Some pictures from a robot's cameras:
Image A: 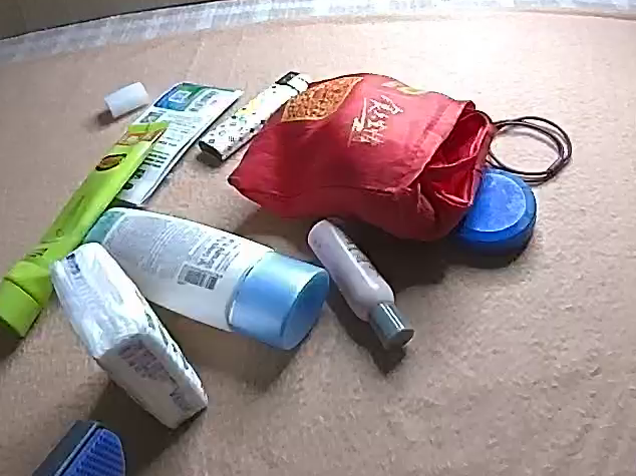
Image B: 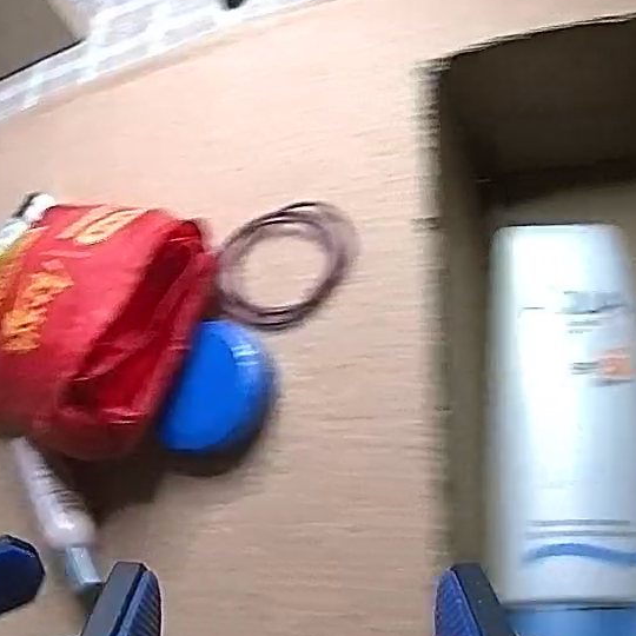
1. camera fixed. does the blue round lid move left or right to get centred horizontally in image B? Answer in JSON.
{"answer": "right"}
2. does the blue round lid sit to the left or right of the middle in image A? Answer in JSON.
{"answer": "right"}
